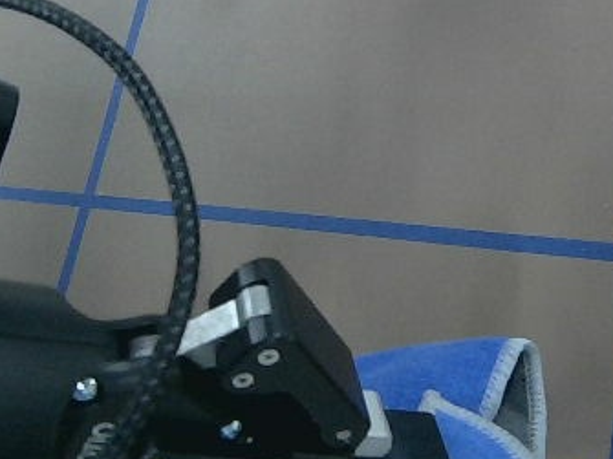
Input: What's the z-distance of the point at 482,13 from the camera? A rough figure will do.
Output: 0.52 m
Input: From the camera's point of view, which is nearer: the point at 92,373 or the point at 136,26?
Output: The point at 92,373
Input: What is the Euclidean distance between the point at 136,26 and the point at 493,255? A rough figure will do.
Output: 0.35 m
